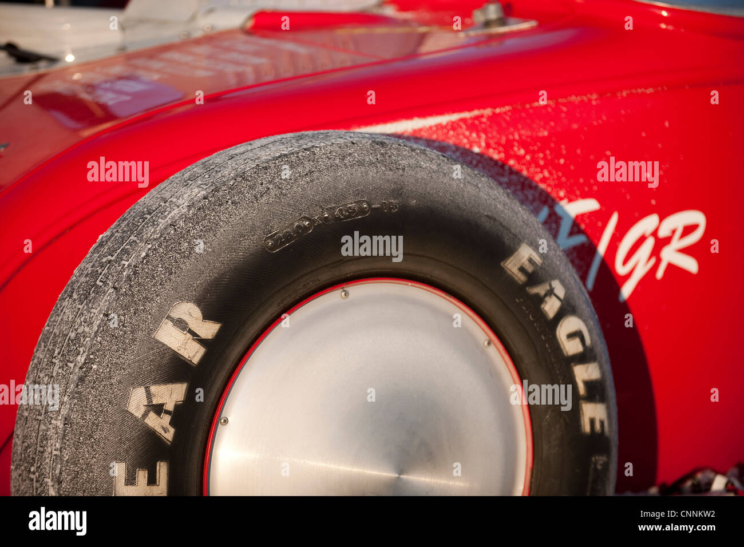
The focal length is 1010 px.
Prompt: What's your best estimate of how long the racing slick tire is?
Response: About 0.67 metres

